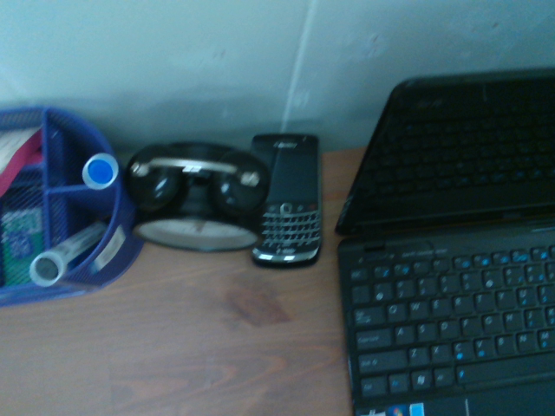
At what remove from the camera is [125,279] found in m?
0.458

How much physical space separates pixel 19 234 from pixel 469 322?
0.390 meters

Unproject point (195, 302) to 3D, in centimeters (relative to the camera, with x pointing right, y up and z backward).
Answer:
(-7.2, -8.6, -45.9)

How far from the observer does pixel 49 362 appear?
0.441 m

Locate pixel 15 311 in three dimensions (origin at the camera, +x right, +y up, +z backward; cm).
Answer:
(-22.1, -9.1, -44.6)

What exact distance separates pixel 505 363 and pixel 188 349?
26.6 centimetres

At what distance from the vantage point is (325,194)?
486 mm

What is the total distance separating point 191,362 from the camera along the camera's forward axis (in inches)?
17.71

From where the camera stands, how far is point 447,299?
0.451 meters

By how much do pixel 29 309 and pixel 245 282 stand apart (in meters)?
0.182

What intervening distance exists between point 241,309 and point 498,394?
224mm

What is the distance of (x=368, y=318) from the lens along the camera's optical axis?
44.9 cm

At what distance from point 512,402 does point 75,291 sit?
37.2 centimetres

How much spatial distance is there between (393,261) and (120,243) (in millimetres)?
227

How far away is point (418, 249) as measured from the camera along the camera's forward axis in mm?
459

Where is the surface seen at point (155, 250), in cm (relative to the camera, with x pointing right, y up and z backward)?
(-10.8, -4.1, -46.4)

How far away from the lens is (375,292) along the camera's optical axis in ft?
1.477

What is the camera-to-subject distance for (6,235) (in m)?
0.454
